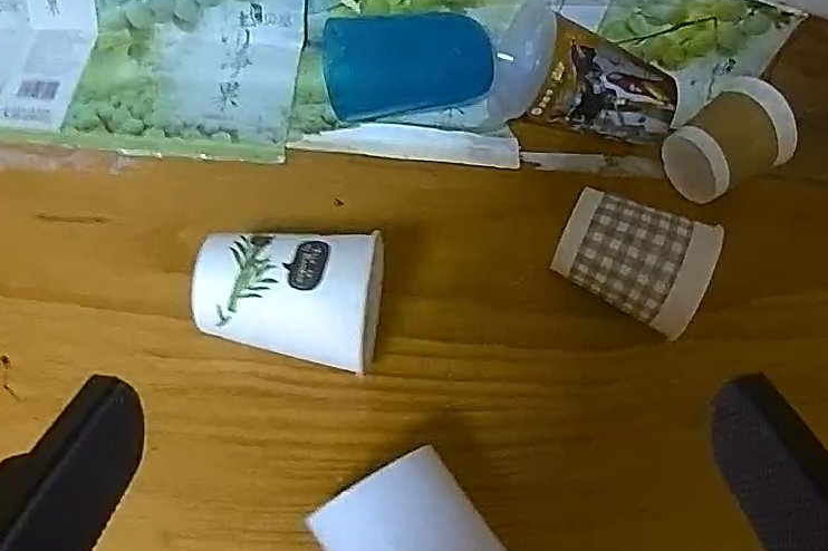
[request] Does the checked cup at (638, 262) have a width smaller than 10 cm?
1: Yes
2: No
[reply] 1
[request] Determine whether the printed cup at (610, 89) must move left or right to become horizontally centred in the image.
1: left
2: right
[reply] 1
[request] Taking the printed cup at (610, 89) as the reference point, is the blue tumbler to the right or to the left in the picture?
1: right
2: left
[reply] 2
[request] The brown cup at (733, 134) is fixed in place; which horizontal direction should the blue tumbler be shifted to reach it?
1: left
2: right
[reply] 2
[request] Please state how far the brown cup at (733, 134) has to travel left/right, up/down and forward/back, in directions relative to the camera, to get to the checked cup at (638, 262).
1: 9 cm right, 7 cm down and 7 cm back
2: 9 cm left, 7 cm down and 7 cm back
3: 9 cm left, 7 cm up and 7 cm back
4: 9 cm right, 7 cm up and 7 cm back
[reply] 2
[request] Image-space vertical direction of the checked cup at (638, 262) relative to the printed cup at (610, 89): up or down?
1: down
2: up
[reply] 1
